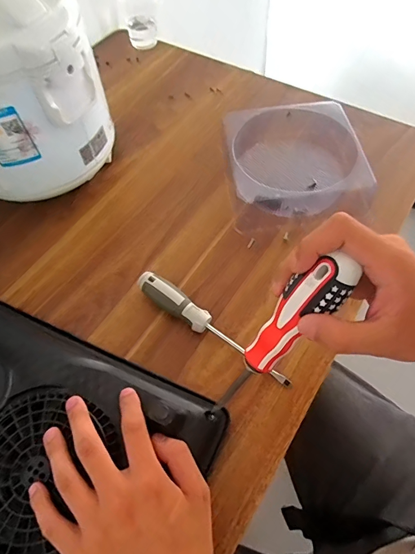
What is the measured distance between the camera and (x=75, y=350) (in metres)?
0.370

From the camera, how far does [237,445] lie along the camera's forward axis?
0.349m

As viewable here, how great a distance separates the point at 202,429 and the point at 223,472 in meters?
0.044

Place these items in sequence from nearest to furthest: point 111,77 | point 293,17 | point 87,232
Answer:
point 87,232 → point 111,77 → point 293,17

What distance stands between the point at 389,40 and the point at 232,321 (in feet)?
4.202

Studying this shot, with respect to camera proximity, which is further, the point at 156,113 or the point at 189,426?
the point at 156,113

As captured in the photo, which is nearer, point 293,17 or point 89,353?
point 89,353

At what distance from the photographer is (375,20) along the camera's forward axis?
1.208 meters

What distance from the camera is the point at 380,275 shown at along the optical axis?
0.231m

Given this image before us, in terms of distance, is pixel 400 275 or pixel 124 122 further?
pixel 124 122

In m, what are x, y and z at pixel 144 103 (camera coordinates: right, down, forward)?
(-0.101, -0.275, 0.617)

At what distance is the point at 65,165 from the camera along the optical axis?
45.8 cm

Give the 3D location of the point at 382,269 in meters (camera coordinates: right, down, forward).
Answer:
(0.103, -0.004, 0.229)

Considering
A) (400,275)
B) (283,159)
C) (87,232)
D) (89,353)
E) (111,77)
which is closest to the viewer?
(400,275)

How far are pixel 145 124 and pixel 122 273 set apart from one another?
268mm

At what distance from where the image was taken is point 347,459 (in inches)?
18.69

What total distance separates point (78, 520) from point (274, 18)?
5.121 feet

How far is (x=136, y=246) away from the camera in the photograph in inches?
18.47

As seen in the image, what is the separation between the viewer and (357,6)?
1186 millimetres

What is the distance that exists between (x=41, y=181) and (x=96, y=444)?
0.312 metres

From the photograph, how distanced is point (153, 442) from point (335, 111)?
467 mm

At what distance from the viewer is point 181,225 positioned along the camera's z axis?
1.590 ft

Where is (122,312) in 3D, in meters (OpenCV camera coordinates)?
(-0.093, 0.039, 0.427)
